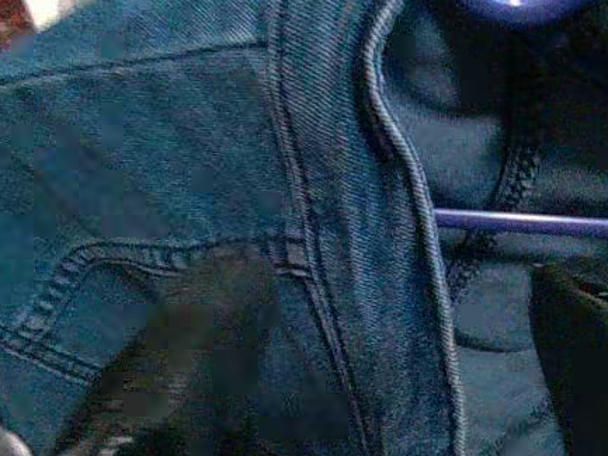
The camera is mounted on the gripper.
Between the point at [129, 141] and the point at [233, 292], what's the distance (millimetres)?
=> 53 millimetres
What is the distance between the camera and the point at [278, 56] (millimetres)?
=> 100 millimetres
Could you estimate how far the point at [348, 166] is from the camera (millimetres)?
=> 102 millimetres
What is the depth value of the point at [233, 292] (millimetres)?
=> 91 millimetres
